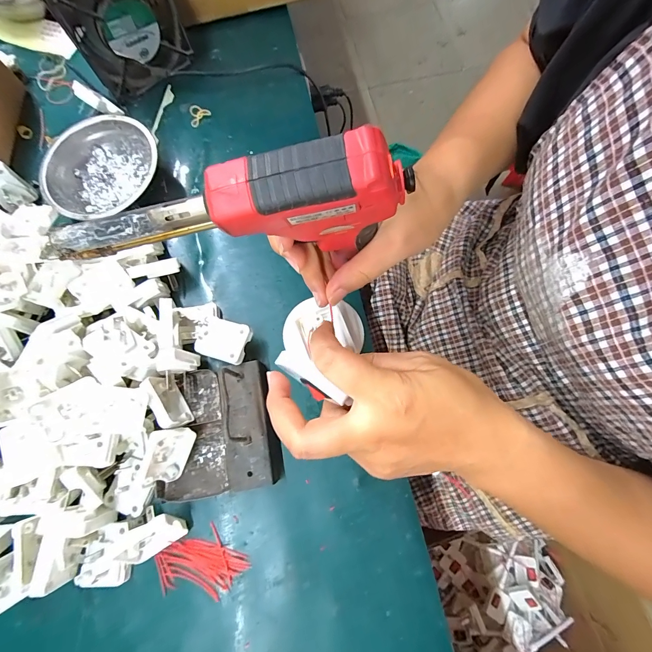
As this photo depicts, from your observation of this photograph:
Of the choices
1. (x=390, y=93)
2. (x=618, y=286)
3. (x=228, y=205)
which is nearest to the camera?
(x=228, y=205)

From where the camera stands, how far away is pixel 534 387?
12.34 inches

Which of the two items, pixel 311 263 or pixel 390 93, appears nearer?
pixel 311 263

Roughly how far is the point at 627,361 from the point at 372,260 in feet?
0.492

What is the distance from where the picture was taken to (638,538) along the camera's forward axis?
0.669ft

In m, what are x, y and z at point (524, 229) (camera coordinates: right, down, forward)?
(0.147, -0.071, 0.246)

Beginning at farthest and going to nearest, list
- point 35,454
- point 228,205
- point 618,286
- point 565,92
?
point 35,454 → point 565,92 → point 618,286 → point 228,205

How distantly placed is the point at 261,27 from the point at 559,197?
18.81 inches

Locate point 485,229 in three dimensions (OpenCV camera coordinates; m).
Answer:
(0.185, -0.111, 0.385)

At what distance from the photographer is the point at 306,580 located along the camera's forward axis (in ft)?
0.925

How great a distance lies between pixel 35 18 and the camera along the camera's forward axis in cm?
45.4

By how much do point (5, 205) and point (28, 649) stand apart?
0.424 meters

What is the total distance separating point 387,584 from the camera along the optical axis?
0.927 ft

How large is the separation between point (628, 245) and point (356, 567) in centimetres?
30.5

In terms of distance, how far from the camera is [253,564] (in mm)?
289

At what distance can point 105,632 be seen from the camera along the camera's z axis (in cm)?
27.7

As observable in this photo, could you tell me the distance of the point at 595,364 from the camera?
0.197 m

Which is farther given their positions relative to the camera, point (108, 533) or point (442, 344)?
point (442, 344)

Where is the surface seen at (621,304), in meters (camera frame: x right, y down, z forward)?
(0.161, -0.012, 0.182)

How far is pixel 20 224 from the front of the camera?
1.126 feet

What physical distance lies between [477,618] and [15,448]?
763 mm

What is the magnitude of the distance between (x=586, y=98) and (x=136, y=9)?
451mm

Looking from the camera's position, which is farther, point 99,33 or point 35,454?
point 99,33
